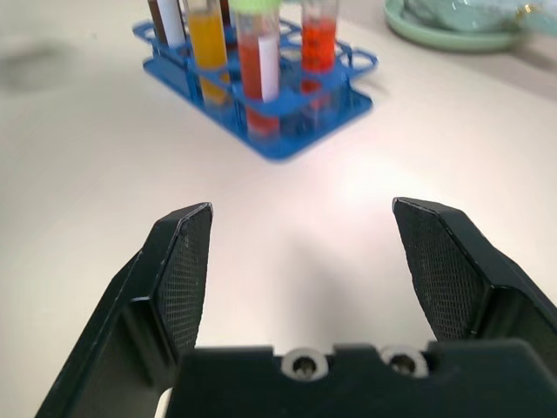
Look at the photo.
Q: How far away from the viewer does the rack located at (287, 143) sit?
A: 11.1 inches
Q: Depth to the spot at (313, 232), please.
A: 8.5 inches
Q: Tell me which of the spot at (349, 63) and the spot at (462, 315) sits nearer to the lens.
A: The spot at (462, 315)
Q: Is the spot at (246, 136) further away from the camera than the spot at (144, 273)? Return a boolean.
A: True
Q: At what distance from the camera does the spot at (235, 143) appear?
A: 11.3 inches
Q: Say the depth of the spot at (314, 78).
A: 10.8 inches
